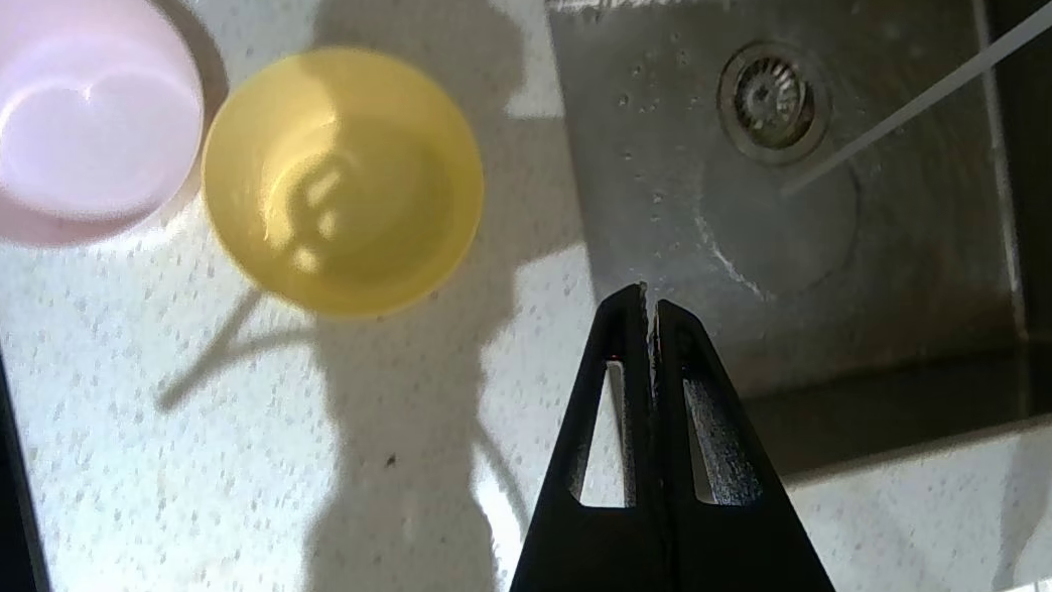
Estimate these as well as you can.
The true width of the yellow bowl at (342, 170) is 12.0 cm.
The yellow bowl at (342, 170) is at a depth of 33.2 cm.
